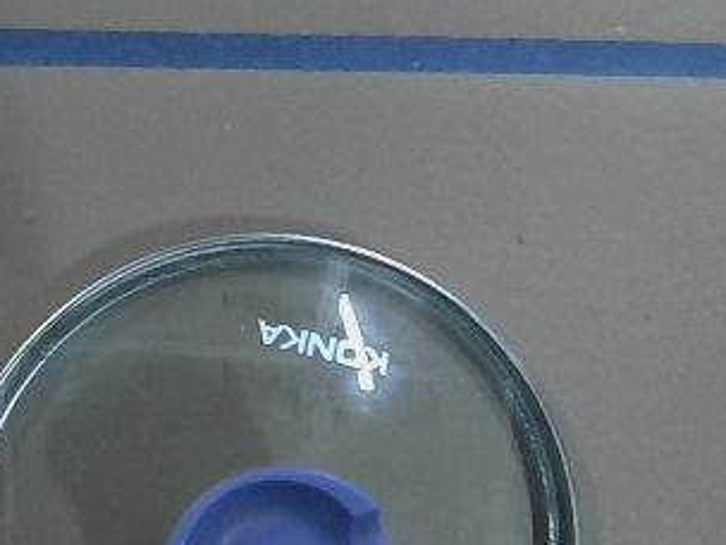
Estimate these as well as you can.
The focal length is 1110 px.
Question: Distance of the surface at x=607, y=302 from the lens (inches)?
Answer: 12.9 in

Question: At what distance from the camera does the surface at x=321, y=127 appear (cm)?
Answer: 31.2 cm

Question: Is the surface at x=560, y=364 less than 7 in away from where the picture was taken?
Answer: No

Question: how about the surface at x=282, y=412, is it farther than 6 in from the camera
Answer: Yes

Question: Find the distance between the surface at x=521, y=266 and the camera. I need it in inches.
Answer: 12.7 in

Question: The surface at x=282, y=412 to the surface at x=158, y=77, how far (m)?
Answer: 0.098 m

